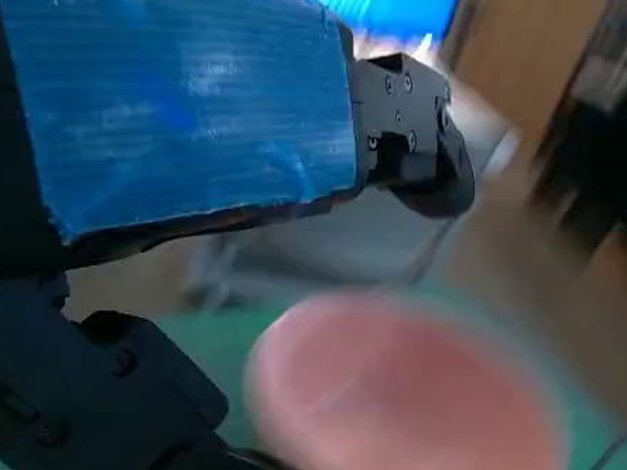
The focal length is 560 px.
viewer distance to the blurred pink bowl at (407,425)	15.7 in.
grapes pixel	No grapes visible.
